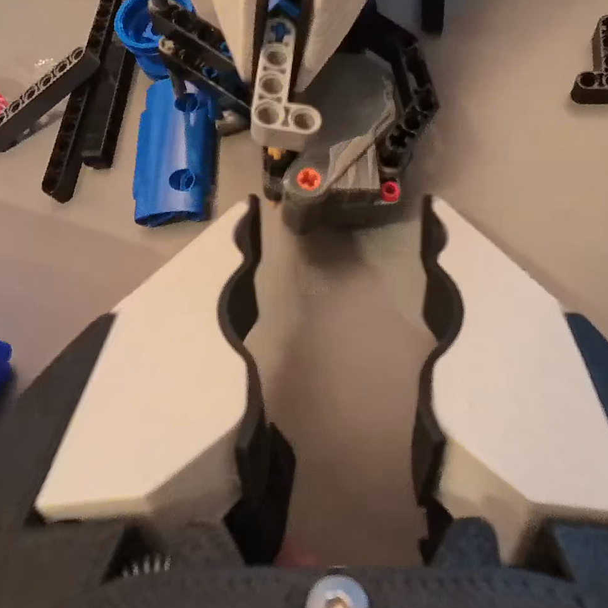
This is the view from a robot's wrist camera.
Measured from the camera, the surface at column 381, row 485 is 6 inches away.
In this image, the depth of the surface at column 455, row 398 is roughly 3 inches.
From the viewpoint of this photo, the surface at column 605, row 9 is 7 inches away.
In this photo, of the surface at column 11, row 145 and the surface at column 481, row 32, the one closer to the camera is the surface at column 481, row 32.
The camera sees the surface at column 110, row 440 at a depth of 3 inches.
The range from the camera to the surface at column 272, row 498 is 6 inches.
